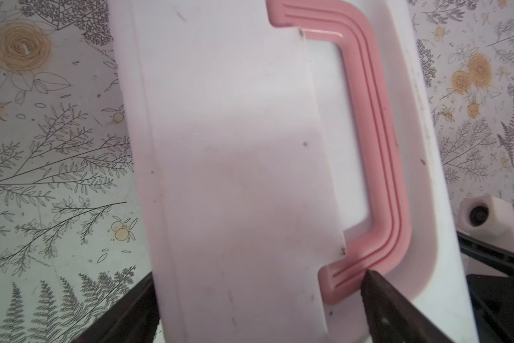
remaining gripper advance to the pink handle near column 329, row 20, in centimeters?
about 5.4cm
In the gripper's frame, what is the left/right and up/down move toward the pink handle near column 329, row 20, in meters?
0.031m right, then 0.096m up
